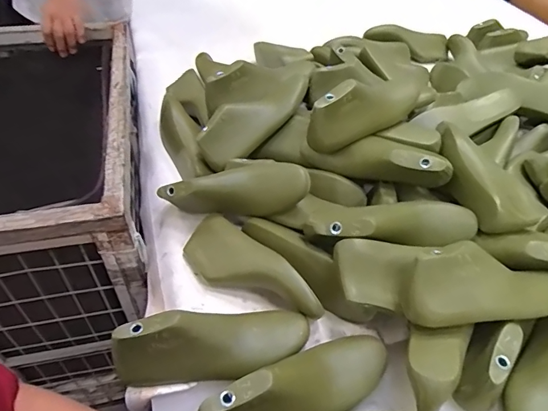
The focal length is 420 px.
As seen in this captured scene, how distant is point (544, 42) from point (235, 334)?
1059mm

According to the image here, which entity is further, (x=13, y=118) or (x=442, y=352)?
(x=13, y=118)

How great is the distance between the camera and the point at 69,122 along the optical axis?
1156 millimetres

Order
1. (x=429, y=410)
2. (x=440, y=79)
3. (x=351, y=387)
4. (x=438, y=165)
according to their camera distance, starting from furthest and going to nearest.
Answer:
(x=440, y=79) → (x=438, y=165) → (x=351, y=387) → (x=429, y=410)

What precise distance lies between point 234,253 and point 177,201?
13.9 cm

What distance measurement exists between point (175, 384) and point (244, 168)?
323 millimetres

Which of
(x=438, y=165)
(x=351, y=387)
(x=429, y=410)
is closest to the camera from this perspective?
(x=429, y=410)

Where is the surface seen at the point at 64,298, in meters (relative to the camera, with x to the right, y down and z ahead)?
(-0.366, 0.163, 0.736)

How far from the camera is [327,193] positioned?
71.3 centimetres

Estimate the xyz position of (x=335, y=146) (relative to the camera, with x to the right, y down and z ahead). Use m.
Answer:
(0.100, -0.097, 0.684)

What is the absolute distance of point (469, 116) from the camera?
2.671 ft

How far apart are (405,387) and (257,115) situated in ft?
1.613

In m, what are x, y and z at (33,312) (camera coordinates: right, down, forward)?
(-0.422, 0.188, 0.738)

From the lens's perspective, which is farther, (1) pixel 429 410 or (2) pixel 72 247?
(2) pixel 72 247

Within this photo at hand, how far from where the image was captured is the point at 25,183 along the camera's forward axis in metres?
1.244

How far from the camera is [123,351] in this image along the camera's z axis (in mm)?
498

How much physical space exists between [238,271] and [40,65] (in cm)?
78.8

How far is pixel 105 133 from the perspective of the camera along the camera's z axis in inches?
27.63

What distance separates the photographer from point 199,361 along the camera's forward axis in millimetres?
517

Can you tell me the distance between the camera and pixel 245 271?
600mm

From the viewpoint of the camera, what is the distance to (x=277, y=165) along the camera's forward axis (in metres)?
0.648

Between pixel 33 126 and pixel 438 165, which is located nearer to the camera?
pixel 438 165

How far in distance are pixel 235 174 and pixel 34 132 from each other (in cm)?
79.0
